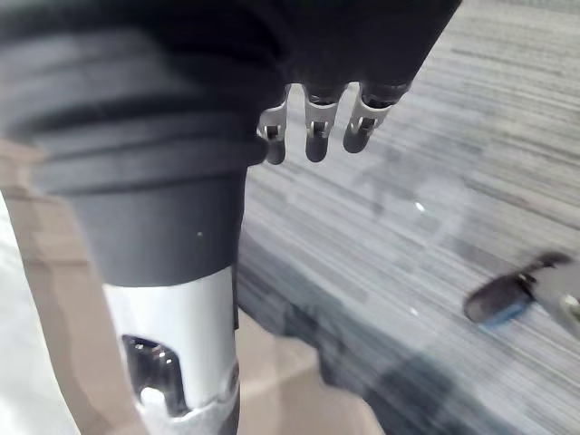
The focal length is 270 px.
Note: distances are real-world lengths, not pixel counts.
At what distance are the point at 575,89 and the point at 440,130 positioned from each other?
0.222 m

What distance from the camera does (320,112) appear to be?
0.153 meters

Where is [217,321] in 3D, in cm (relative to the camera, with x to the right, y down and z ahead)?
(-1.4, 2.0, 5.9)

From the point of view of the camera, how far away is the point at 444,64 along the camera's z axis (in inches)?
21.64

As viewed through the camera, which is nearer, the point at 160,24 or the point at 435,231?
the point at 160,24

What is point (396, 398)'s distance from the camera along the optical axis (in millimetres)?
566

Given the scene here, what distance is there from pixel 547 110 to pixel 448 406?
583mm

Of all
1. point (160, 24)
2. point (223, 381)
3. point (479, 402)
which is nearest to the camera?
point (160, 24)

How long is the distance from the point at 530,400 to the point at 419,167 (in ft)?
1.547

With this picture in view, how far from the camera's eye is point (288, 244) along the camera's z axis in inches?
26.88

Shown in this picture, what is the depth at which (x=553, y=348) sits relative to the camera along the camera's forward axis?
1.538 ft

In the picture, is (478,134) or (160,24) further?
(478,134)

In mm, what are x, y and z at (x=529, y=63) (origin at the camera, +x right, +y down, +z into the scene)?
(456, -302, 495)

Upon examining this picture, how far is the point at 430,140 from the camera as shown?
0.558m

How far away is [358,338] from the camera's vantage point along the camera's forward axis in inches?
23.82

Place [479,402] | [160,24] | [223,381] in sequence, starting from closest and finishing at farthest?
1. [160,24]
2. [223,381]
3. [479,402]

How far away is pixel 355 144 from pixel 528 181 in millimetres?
495

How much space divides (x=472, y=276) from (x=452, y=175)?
200mm

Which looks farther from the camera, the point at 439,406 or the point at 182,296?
the point at 439,406

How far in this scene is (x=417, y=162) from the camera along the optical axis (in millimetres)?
567

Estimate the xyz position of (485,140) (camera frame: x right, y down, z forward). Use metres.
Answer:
(0.386, -0.165, 0.520)

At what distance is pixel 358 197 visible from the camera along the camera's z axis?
61.7cm

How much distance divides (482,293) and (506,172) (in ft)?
0.745
